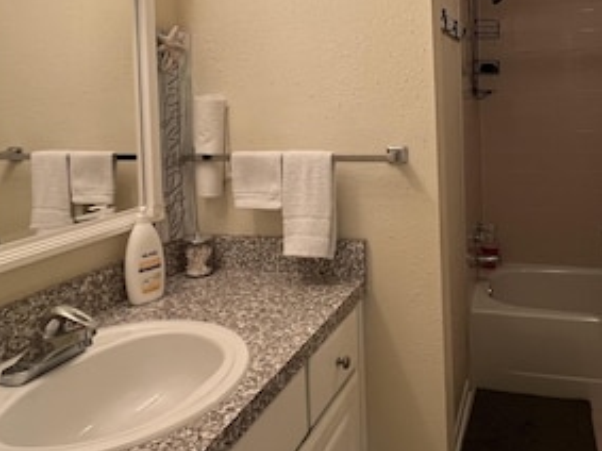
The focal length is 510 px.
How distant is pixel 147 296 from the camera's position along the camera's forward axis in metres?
1.42

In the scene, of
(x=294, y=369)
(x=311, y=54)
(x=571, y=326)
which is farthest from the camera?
(x=571, y=326)

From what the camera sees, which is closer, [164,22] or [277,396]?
[277,396]

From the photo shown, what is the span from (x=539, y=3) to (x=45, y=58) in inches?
92.2

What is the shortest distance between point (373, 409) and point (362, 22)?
1079 mm

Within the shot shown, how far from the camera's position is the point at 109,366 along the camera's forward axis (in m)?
1.22

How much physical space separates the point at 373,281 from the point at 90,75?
0.90m

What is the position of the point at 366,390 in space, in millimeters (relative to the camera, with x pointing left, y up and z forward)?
(-204, -438, 1546)

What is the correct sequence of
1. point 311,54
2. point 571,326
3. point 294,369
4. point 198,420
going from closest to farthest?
1. point 198,420
2. point 294,369
3. point 311,54
4. point 571,326

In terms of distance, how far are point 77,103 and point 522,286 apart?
2.32 metres

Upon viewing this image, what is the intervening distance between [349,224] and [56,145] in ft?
2.41

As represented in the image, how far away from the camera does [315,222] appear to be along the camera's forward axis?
1.38 m

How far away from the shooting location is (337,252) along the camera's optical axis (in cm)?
146

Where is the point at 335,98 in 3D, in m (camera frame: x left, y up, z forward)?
(-0.10, 0.36, 1.37)

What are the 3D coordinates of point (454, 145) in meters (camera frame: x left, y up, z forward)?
(-0.56, 0.30, 1.78)

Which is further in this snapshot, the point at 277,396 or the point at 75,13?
the point at 75,13

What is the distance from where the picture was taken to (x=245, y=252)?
5.19ft

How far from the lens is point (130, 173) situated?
4.71 ft

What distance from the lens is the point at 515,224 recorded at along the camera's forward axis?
2.78m

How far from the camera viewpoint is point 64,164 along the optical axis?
4.23 ft

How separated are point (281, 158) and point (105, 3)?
591mm

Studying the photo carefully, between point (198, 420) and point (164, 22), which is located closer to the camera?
point (198, 420)

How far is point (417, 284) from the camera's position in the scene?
1.41m
